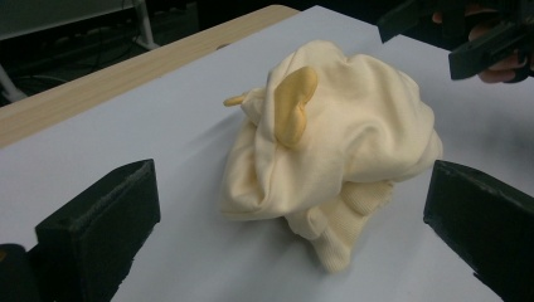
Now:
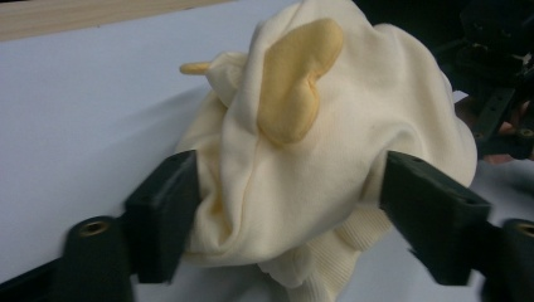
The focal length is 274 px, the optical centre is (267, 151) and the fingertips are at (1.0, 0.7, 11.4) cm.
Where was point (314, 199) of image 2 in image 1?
[311, 176]
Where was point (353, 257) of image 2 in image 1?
[361, 221]
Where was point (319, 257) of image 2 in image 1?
[333, 220]
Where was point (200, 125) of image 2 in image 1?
[242, 140]
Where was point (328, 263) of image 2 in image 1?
[340, 225]
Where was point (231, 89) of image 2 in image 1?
[257, 115]
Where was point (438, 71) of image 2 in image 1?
[401, 78]
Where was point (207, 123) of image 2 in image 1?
[246, 139]
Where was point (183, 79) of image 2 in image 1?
[225, 109]
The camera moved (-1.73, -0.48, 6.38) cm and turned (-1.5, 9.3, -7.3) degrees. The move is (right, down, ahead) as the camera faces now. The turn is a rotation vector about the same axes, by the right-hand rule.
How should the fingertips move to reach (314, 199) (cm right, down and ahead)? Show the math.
Same point in image 1: (311, 176)
Lens distortion: small
Corrected for the turn = (311, 176) rotated by (1.5, -9.3, 7.3) degrees = (263, 171)
Disparity in x = 263 − 314 = -51 px
Pixels from centre = 263 − 267 = -4 px
Depth = (focal length × move right − pixels from centre × move ahead) ÷ disparity = (274 × (-1.73) − (-4) × 6.38) ÷ (-51) = (-474.02 − (-25.52)) ÷ (-51) = -448.5 ÷ (-51) = 8.8 cm
Right of the camera = (x − centre x) × depth ÷ focal length = (314 − 267) × 8.8 ÷ 274 = 1.5 cm
Down from the camera = (y − centre y) × depth ÷ focal length = (199 − 151) × 8.8 ÷ 274 = 1.5 cm
Offset = (right, down, depth) − fingertips = (1.5, 1.5, 8.8) − (1.0, 0.7, 11.4) = (0.5, 0.8, -2.6) cm
Between the fingers? maybe
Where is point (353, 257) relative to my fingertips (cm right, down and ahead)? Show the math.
Same point in image 1: (361, 221)
Lens distortion: small
Corrected for the turn = (361, 221) rotated by (1.5, -9.3, 7.3) degrees = (305, 219)
Disparity in x = 305 − 353 = -48 px
Pixels from centre = 305 − 267 = 38 px
Depth = (focal length × move right − pixels from centre × move ahead) ÷ disparity = (274 × (-1.73) − 38 × 6.38) ÷ (-48) = (-474.02 − 242.44) ÷ (-48) = -716.46 ÷ (-48) = 14.9 cm
Right of the camera = (x − centre x) × depth ÷ focal length = (353 − 267) × 14.9 ÷ 274 = 4.7 cm
Down from the camera = (y − centre y) × depth ÷ focal length = (257 − 151) × 14.9 ÷ 274 = 5.8 cm
Offset = (right, down, depth) − fingertips = (4.7, 5.8, 14.9) − (1.0, 0.7, 11.4) = (3.7, 5.1, 3.5) cm
Between the fingers? no
